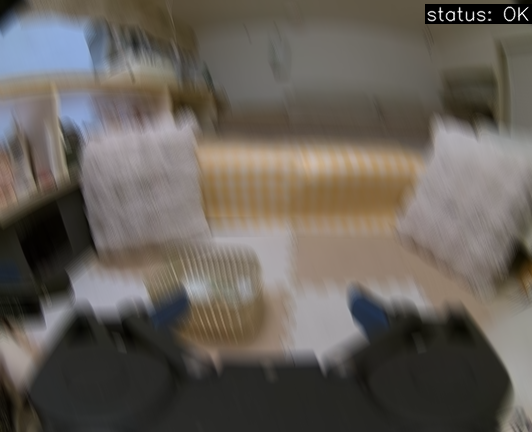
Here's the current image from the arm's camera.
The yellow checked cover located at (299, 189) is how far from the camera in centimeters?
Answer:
Maybe 68.9 centimetres.
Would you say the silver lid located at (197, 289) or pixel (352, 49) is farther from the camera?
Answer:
Pixel (352, 49) is deeper.
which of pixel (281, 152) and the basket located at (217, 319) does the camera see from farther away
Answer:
It's pixel (281, 152).
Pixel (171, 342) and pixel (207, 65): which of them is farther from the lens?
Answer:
Pixel (207, 65) lies farther out.
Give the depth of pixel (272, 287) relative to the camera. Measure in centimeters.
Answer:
That's 51.4 centimetres.
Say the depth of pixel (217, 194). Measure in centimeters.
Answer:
Estimated at 72.9 centimetres.
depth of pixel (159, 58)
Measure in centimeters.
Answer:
Its depth is about 128.9 centimetres.
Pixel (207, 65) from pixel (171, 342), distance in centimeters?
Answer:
Straight line: 234.5 centimetres.
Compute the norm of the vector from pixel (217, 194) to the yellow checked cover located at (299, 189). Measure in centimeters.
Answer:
About 24.5 centimetres apart.
